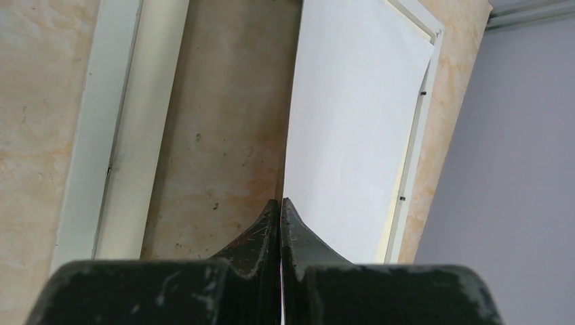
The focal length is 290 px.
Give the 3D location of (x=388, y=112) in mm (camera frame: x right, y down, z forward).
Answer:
(111, -58, 322)

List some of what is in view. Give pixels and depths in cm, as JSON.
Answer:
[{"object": "cream-white mat", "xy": [152, 122], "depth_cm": 18.4}]

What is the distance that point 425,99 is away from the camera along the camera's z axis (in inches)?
14.02

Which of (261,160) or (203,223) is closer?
(203,223)

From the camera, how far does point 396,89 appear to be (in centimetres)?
32.3

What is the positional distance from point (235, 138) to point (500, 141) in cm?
45.1

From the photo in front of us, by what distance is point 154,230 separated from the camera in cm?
20.7

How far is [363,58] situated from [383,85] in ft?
0.134

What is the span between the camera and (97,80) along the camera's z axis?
0.156m

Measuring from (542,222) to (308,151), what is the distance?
371mm

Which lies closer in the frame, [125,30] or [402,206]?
[125,30]

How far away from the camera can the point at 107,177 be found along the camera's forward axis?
167 mm

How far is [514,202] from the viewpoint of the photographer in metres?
0.430

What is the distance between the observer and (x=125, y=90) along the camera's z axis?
0.551 ft

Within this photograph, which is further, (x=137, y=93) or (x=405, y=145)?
(x=405, y=145)

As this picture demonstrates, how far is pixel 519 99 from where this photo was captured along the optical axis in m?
0.470

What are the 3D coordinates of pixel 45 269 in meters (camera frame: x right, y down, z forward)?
(-0.144, 0.062, 0.172)

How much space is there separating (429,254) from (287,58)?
41.3 cm
